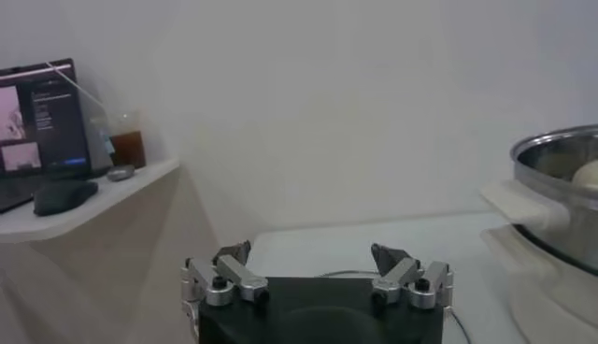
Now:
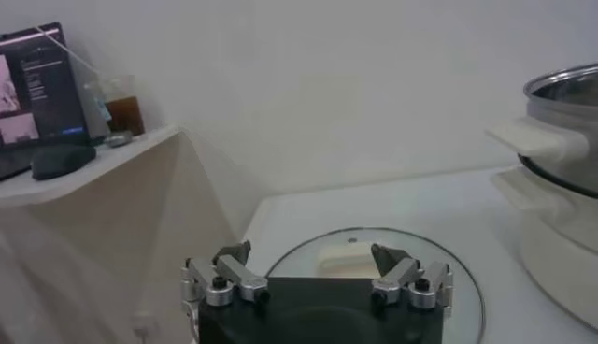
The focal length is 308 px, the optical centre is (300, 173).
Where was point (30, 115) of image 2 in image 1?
[34, 144]
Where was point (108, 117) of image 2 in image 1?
[112, 150]
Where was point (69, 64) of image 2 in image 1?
[77, 98]
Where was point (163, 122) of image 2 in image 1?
[165, 156]
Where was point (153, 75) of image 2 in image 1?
[158, 110]
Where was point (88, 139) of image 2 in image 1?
[90, 170]
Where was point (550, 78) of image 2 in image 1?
[535, 140]
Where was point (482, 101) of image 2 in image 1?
[474, 148]
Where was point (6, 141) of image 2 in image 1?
[7, 168]
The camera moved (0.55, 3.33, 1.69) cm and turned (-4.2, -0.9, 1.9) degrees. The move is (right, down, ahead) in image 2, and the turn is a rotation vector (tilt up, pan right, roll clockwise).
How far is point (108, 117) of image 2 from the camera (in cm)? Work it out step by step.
In image 1: (112, 150)
Lens distortion: small
Without the rotation = (112, 150) rotated by (4.2, 0.9, -1.9) degrees = (116, 134)
Shift in y = 134 - 117 = 17 px
Pixels from centre = 134 - 173 = -39 px
Depth = (focal length × move down - pixels from centre × move ahead) / shift = (308 × 3.33 - (-39) × 1.69) / 17 = (1025.64 - (-65.91)) / 17 = 1091.55 / 17 = 64.2 cm
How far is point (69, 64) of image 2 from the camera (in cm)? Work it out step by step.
In image 1: (77, 98)
Lens distortion: small
Without the rotation = (77, 98) rotated by (4.2, 0.9, -1.9) degrees = (77, 82)
Shift in y = 82 - 64 = 18 px
Pixels from centre = 82 - 173 = -91 px
Depth = (focal length × move down - pixels from centre × move ahead) / shift = (308 × 3.33 - (-91) × 1.69) / 18 = (1025.64 - (-153.79)) / 18 = 1179.43 / 18 = 65.5 cm
